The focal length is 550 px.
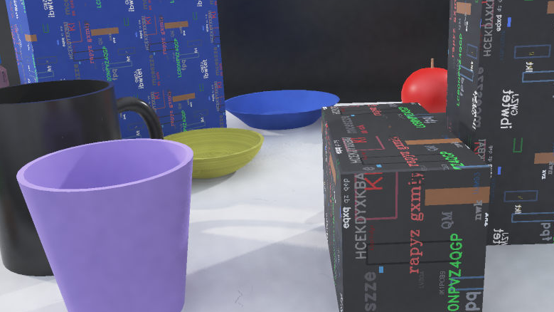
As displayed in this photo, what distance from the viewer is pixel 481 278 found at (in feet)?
0.798

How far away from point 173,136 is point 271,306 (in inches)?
10.97

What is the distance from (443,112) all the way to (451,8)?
24.1 cm

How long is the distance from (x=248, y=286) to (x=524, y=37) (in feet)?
0.664

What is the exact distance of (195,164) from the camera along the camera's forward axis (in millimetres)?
453

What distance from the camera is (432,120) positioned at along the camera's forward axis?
0.306 meters

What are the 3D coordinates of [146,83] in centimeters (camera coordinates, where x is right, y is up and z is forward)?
(-12.0, 6.6, 50.9)

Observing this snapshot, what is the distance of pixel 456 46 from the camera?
347 millimetres

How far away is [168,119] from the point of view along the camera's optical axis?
1.736ft

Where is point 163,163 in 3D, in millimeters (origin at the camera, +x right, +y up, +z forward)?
(-62, -4, 300)

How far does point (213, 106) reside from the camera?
0.557 metres

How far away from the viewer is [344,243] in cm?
23.9

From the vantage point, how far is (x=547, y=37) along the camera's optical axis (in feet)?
0.979

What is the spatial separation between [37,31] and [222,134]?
0.188 metres

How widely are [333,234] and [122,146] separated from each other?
12.4 centimetres

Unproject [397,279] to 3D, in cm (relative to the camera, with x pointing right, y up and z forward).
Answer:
(5.3, -5.4, 24.4)

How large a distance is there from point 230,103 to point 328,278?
0.406 m

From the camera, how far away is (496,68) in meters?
0.304
